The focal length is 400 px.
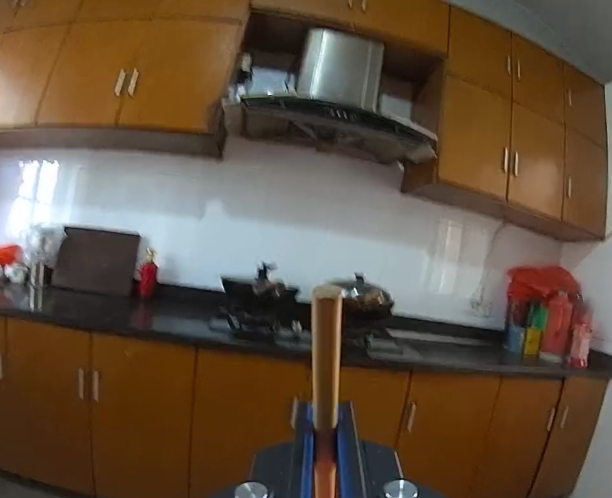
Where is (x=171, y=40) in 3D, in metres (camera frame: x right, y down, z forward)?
(-0.553, -0.882, 1.436)

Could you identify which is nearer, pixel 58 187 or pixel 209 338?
pixel 209 338

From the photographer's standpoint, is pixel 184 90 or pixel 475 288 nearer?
pixel 184 90

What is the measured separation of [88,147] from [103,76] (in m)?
0.417

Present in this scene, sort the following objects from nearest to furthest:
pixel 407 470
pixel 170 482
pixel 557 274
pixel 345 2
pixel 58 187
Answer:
pixel 170 482 → pixel 407 470 → pixel 345 2 → pixel 58 187 → pixel 557 274

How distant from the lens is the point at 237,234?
1.812 m

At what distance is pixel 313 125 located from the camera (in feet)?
5.124

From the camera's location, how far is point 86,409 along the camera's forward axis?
115.6cm

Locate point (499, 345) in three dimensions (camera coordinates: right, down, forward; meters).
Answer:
(1.020, 0.481, 1.881)

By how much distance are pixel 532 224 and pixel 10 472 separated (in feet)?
9.108

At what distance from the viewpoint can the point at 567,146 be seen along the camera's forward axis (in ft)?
5.582

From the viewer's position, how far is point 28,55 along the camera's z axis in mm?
1340

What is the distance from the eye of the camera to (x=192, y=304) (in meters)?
1.696

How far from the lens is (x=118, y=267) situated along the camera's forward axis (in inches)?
65.71

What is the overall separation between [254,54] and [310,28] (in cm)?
36.3

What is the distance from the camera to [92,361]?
1166 mm

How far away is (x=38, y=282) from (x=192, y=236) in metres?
0.790

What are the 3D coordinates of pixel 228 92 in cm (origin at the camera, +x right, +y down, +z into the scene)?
(-31.1, -64.0, 151.2)

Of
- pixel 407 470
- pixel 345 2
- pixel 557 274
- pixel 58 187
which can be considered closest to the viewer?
pixel 407 470

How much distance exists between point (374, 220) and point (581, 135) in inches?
49.21

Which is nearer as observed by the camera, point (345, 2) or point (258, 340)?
point (258, 340)

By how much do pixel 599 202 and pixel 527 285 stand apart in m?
0.641

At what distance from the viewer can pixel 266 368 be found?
1255 millimetres
